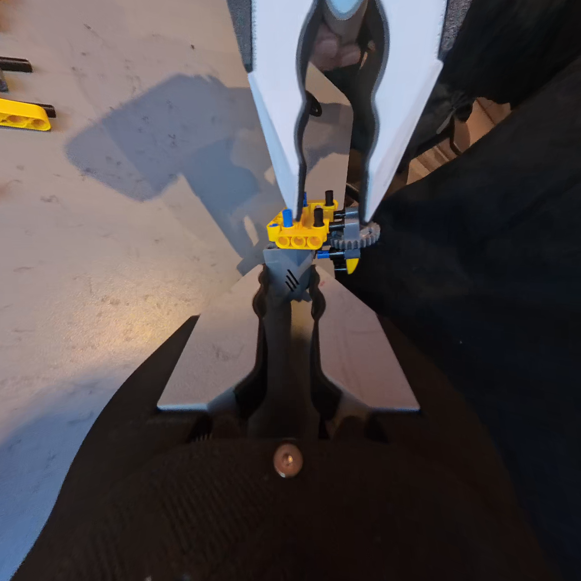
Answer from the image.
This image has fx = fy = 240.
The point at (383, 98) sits 9.7cm from the camera.
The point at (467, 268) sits 13.7cm from the camera.
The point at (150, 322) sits 12.5cm from the camera.
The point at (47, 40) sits 13.8cm from the camera.
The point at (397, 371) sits 7.3cm from the camera.
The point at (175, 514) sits 4.3cm from the camera.
